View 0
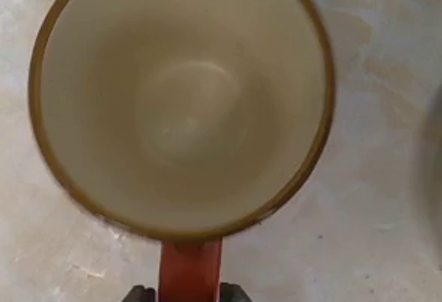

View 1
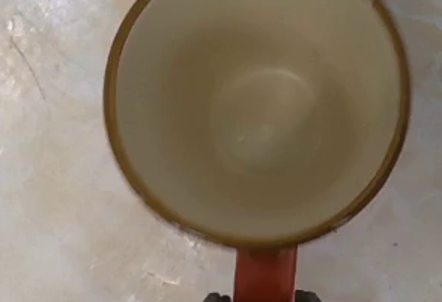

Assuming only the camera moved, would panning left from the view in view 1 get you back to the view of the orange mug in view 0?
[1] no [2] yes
1
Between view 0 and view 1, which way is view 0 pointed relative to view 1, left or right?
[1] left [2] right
2
